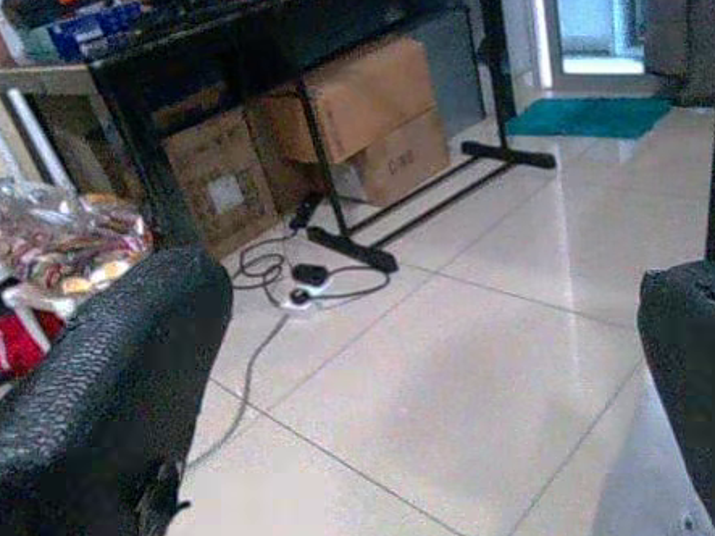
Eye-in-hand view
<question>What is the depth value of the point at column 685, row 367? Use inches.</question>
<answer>3.4in</answer>
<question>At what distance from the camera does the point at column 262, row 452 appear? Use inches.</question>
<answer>48.7in</answer>
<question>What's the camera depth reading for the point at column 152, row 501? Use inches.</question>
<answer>2.9in</answer>
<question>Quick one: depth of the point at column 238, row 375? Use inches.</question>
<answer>57.2in</answer>
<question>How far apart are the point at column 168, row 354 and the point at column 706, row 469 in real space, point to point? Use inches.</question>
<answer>2.7in</answer>
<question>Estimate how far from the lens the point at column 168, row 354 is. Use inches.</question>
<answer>3.0in</answer>
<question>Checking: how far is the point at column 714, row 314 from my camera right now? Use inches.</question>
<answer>3.0in</answer>
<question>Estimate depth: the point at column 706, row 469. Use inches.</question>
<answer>3.3in</answer>
